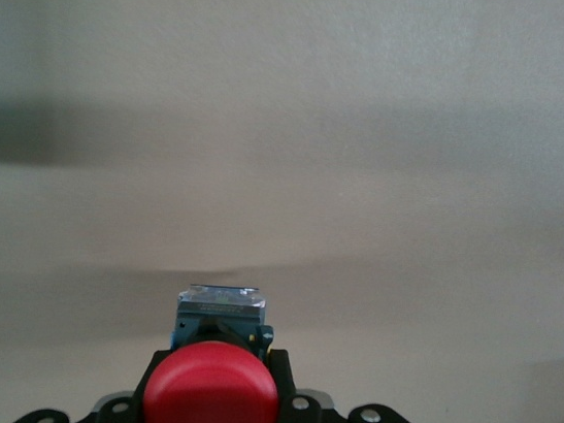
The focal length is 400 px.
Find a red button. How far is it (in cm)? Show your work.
Position in the image: (209, 400)
Edges: (143, 403), (277, 403)
Apparent size = 277 - 143 = 134 px
Actual size ≈ 3.9 cm
Distance from the camera = focal length * actual size / apparent size = 400 * 3.9 / 134 = 11.6 cm
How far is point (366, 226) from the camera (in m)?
0.21
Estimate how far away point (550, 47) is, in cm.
19.1
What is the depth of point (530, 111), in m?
0.20
